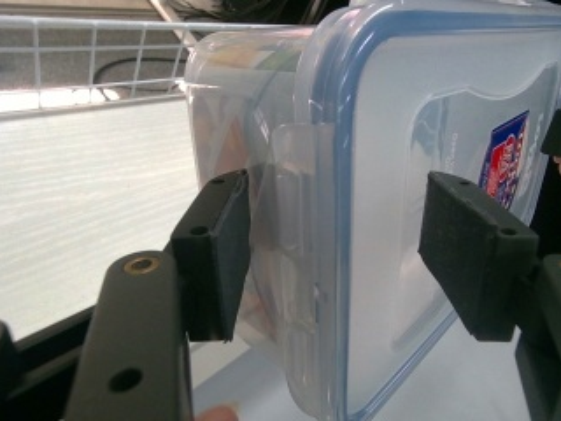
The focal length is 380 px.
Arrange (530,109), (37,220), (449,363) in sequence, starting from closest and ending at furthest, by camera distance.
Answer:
1. (530,109)
2. (37,220)
3. (449,363)

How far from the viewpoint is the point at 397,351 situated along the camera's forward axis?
165 mm

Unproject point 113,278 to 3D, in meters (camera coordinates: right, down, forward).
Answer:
(-0.031, 0.012, 0.072)

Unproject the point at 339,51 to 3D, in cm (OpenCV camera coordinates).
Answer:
(1.3, -3.5, 8.2)

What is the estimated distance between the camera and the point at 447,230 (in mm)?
90

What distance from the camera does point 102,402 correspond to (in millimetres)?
49

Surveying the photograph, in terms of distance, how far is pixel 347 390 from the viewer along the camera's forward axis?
129mm

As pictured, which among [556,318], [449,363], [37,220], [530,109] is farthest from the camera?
[449,363]

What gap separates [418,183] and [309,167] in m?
0.057

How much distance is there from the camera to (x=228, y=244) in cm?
8.7

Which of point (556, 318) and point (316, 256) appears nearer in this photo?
point (556, 318)

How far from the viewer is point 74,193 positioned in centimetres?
40.8

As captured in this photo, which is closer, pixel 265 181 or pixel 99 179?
pixel 265 181

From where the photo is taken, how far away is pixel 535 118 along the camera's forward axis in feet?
0.691

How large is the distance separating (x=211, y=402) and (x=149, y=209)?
20.8cm

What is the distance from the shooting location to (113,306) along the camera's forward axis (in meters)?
0.065

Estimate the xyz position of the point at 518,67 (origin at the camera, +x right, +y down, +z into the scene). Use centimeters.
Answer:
(11.4, -6.9, 17.2)

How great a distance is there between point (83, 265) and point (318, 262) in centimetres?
32.5

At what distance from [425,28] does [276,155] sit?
0.051 m

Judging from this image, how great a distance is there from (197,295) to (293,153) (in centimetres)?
4.1

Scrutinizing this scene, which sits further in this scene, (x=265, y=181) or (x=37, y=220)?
(x=37, y=220)

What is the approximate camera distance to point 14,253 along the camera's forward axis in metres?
0.351
